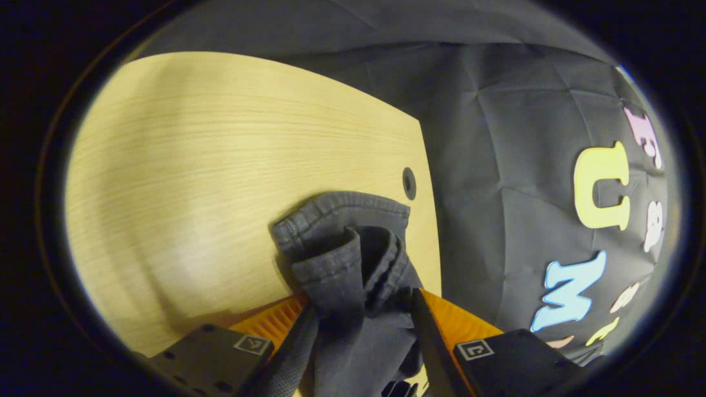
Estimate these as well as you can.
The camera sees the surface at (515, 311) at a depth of 0.496 m.
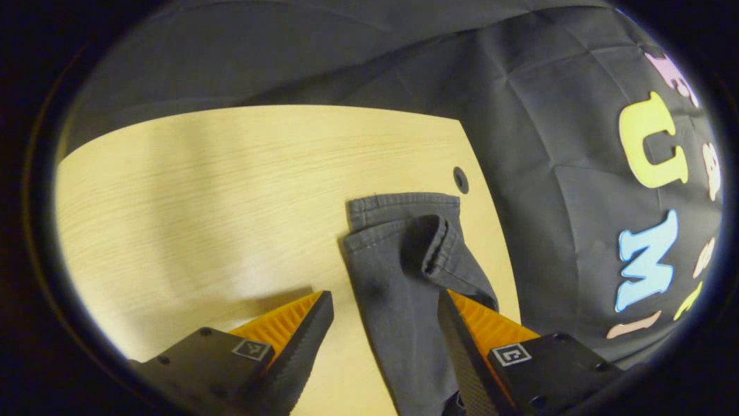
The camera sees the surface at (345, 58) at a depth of 0.746 m.
